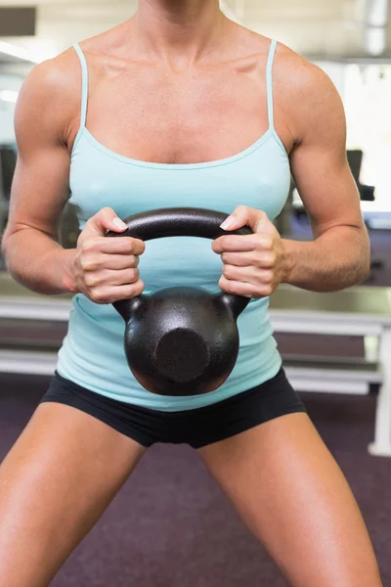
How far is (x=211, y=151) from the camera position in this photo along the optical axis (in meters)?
1.13

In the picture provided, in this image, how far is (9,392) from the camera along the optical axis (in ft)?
11.8

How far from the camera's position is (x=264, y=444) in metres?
1.15

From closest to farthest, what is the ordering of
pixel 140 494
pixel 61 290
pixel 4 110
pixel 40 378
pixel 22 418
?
pixel 61 290, pixel 140 494, pixel 22 418, pixel 40 378, pixel 4 110

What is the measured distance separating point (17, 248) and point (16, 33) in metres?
3.38

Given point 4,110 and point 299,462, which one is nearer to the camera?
point 299,462

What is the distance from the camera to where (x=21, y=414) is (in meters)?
3.27

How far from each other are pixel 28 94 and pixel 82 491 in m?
0.63

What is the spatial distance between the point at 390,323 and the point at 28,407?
5.54 ft

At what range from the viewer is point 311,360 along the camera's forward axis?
9.75ft

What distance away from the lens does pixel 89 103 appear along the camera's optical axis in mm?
1157

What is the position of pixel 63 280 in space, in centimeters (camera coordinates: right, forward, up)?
(-19, 106, 2)

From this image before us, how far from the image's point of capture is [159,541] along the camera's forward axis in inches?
86.3

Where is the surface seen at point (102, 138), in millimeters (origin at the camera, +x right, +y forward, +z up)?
(-147, 1134, 244)

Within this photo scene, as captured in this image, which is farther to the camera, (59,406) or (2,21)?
(2,21)

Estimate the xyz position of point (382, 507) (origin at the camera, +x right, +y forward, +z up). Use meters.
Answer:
(0.63, 2.44, -0.72)

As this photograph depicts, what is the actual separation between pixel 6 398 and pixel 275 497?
2638 mm

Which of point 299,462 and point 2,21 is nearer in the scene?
point 299,462

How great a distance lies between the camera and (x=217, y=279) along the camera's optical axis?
1149 mm

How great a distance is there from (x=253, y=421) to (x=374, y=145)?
10.7 m

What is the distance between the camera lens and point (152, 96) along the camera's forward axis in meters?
1.18

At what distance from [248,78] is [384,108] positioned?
35.8 feet

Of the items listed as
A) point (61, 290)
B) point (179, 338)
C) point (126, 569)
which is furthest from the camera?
point (126, 569)
